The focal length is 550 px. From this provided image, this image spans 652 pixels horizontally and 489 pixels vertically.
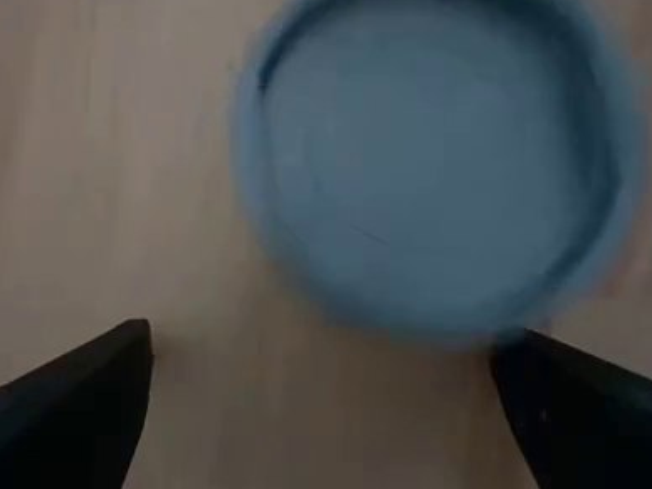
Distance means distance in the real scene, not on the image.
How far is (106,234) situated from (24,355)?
1.11 inches

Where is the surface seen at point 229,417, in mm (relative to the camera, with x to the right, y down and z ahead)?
(-19, 34, 104)

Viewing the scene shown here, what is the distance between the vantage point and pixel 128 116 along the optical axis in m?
0.109

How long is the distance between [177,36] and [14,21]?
0.111ft

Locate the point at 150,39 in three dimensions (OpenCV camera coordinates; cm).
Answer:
(-3.7, -4.3, 11.1)

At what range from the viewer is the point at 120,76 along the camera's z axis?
4.32 inches

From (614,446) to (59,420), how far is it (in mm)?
74

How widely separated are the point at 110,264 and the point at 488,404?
0.080m

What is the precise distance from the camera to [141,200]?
107mm

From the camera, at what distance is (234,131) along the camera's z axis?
0.101 metres

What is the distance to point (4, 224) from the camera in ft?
0.340

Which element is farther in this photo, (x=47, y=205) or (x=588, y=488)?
(x=47, y=205)

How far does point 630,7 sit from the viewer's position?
123mm

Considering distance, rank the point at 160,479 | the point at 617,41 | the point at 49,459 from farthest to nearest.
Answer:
the point at 617,41 > the point at 160,479 > the point at 49,459

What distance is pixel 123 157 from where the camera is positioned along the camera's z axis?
0.108 m

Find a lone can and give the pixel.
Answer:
[437,163]

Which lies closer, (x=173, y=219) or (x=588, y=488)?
(x=588, y=488)

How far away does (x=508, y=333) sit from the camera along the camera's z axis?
106mm
